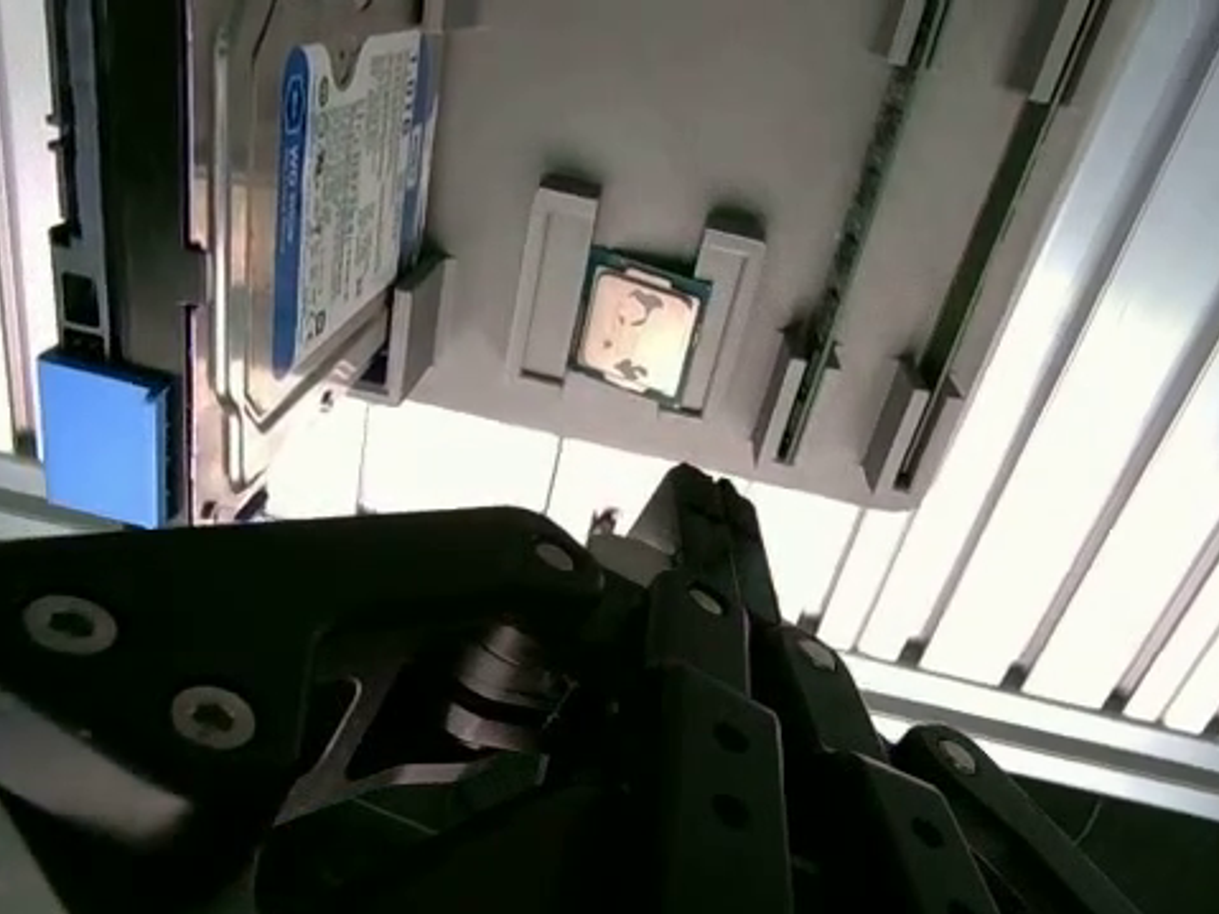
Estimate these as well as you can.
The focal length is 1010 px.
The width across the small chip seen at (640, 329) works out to 3.3 cm.
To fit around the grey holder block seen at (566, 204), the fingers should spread 1.9 cm.
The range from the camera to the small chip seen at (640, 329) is 29.1 cm.
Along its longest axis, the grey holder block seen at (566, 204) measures 5.6 cm.
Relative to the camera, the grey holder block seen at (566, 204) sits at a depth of 27.2 cm.
